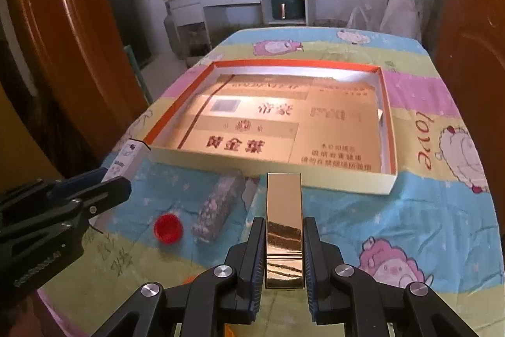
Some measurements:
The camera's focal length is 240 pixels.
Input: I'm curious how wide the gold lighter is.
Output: About 1.7 cm.
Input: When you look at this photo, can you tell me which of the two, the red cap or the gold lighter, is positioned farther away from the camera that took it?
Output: It would be the red cap.
